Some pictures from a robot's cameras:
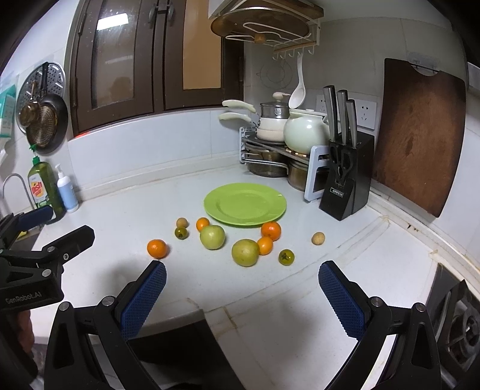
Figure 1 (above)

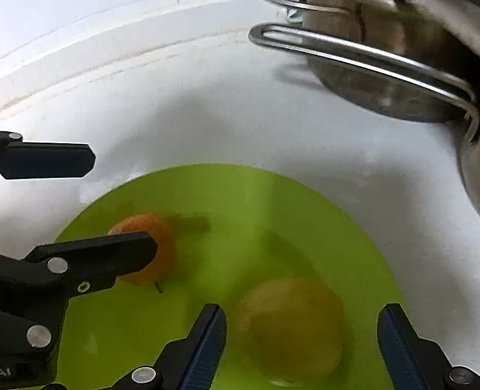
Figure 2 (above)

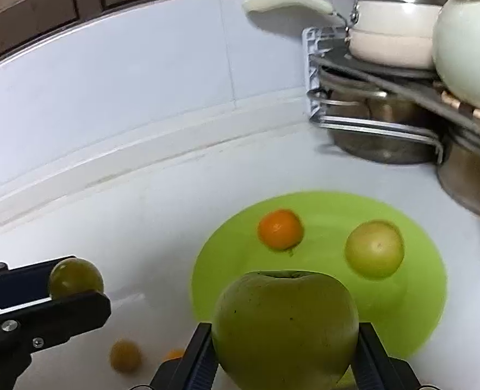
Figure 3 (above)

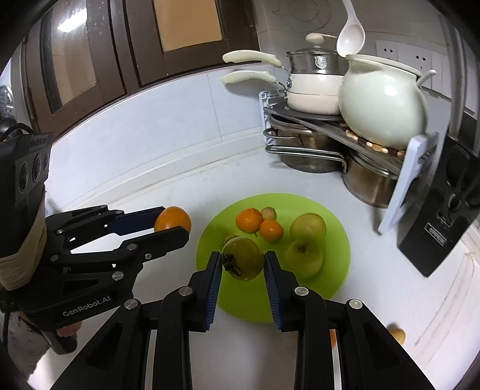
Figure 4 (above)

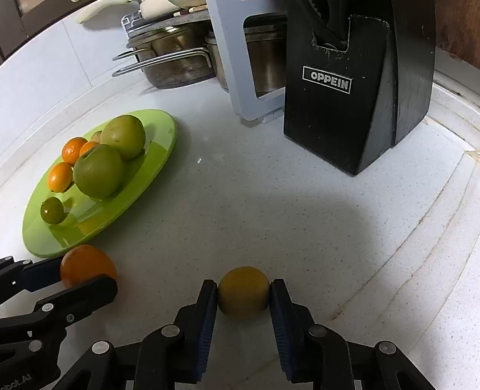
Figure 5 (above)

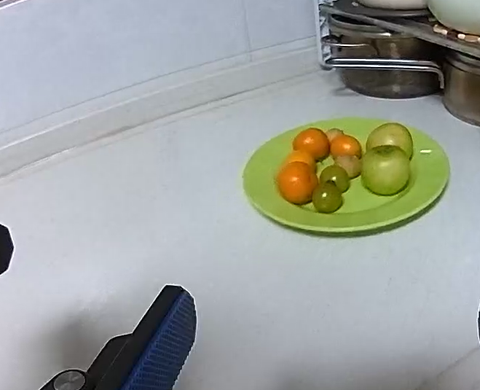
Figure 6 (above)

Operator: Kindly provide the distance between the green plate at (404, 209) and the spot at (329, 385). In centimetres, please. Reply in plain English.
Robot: Around 18.4 cm, point to point.
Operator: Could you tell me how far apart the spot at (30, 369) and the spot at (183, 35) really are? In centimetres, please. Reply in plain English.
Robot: Close to 53.0 cm.
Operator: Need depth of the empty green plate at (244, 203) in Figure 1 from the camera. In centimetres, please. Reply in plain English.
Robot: 50.8 cm.
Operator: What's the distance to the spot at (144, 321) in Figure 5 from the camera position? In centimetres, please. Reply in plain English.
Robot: 12.3 cm, roughly.
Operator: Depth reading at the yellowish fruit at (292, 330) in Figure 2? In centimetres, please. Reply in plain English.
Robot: It's roughly 11.9 cm from the lens.
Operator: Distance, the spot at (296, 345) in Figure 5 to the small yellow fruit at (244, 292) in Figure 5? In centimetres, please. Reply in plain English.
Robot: About 4.1 cm, straight-line.
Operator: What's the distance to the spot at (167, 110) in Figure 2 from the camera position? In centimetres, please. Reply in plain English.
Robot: Looks like 28.5 cm.
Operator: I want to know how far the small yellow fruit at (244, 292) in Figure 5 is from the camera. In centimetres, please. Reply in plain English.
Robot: Estimated at 10.4 cm.
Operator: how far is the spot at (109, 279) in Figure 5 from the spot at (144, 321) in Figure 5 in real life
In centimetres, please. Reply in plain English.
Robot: Close to 3.4 cm.
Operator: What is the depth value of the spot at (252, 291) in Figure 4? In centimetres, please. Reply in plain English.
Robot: Looks like 21.3 cm.
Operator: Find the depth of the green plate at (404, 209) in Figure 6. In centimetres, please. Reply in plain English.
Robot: 39.1 cm, roughly.
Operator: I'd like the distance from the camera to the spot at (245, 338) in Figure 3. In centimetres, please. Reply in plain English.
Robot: The spot at (245, 338) in Figure 3 sits about 9.0 cm away.
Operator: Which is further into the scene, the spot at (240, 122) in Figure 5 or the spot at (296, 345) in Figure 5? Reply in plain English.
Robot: I'd go with the spot at (240, 122) in Figure 5.
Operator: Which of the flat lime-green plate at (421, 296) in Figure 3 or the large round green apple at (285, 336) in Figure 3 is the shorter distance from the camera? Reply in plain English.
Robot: The large round green apple is in front.
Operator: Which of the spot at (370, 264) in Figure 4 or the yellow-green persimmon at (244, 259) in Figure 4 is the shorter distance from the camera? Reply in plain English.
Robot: It looks like the yellow-green persimmon at (244, 259) in Figure 4 is nearer.
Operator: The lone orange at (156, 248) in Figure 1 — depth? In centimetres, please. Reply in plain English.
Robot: Somewhere near 31.7 cm.
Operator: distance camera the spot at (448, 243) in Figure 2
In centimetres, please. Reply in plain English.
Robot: Estimated at 18.0 cm.
